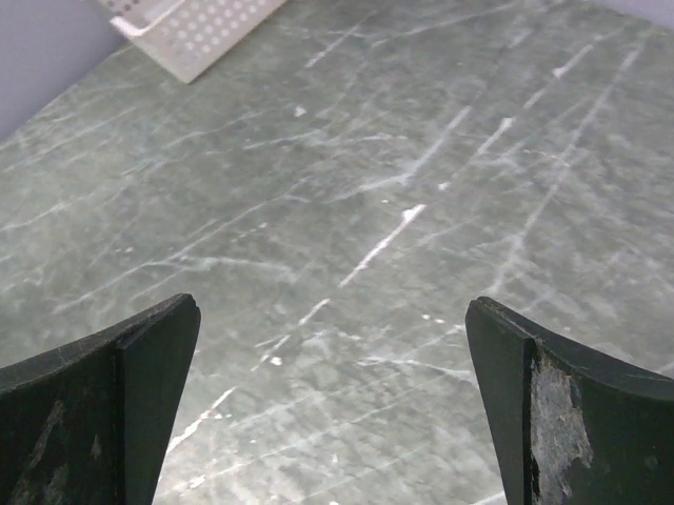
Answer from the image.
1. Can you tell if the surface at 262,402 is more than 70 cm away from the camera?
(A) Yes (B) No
B
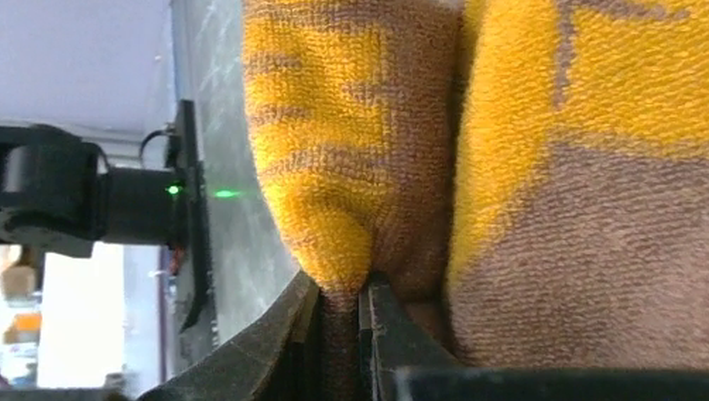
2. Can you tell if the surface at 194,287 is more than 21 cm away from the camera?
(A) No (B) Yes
B
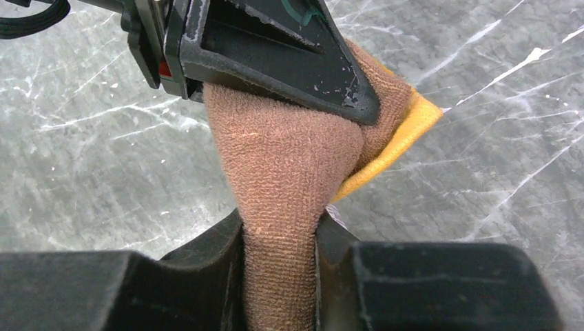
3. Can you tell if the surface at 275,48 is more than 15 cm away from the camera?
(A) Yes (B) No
B
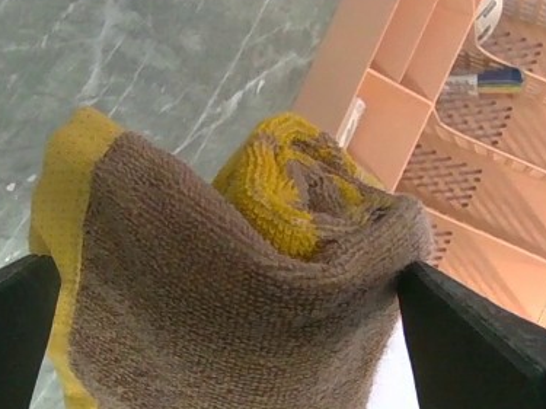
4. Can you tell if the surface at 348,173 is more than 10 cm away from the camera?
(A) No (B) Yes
B
